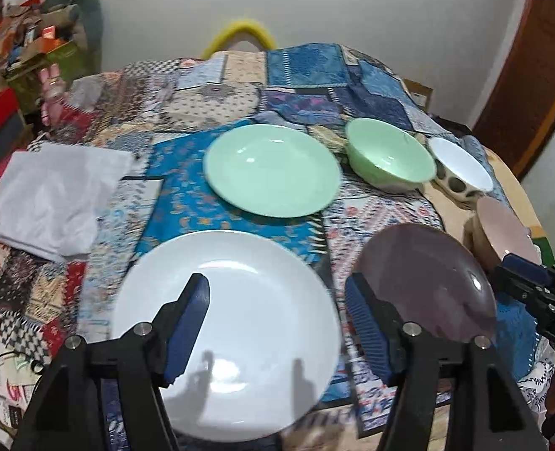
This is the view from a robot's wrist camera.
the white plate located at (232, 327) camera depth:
21.3 centimeters.
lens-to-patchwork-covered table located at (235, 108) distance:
54.7 centimeters.
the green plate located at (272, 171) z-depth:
34.9 centimeters.
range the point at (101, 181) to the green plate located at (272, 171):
37.7 centimeters.
